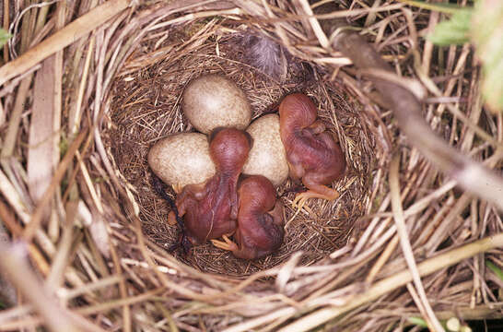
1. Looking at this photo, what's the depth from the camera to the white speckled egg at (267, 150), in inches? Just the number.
5
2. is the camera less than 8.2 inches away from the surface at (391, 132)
yes
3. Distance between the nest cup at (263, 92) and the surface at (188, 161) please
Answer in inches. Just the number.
1
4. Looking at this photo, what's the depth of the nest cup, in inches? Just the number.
5
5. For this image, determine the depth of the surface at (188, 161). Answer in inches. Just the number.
5
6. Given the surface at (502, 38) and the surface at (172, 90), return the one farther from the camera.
surface at (172, 90)
